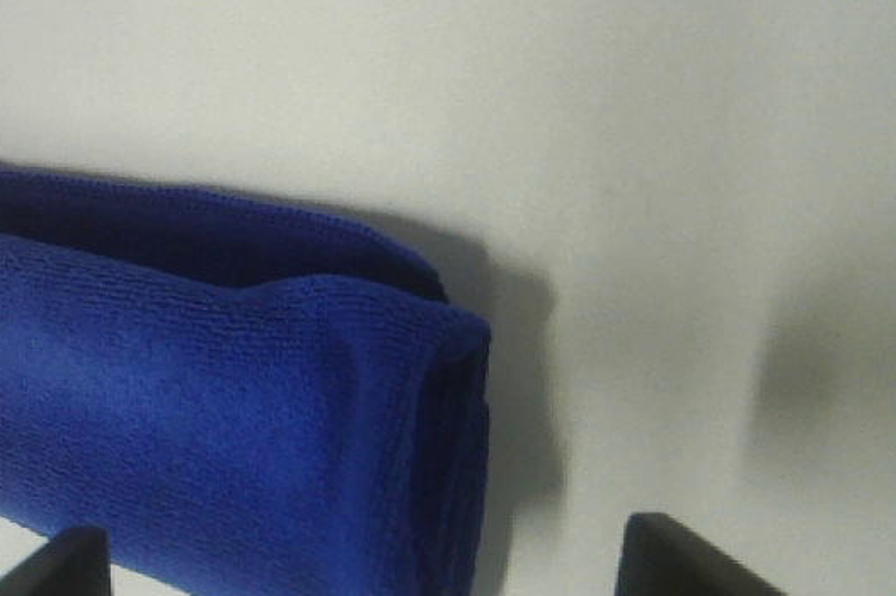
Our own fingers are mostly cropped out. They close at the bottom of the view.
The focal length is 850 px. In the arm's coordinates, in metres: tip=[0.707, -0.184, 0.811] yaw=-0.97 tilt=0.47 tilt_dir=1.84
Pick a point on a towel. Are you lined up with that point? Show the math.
Towel: at (229, 382)
Where the gripper would land: (436, 502)
Error right in the image ≈ -0.042 m
Error up in the image ≈ 0.018 m
Image right, in the arm's axes = (cos(yaw), sin(yaw)) = (cos(-0.97), sin(-0.97)) = (0.565, -0.825)
Image up, in the arm's axes = (-sin(yaw), cos(yaw)) = (0.825, 0.565)
Move = error right * image right + error up * image up = -0.042 * (0.565, -0.825) + 0.018 * (0.825, 0.565) = (-0.009, 0.045) m
New position = tip + move = (0.707, -0.184) + (-0.009, 0.045) = (0.698, -0.139) m
Length of the move = sqrt((-0.009)^2 + 0.045^2) = 0.046 m
Lined up (within 0.02 m)? 0.046 >= 0.02, so no
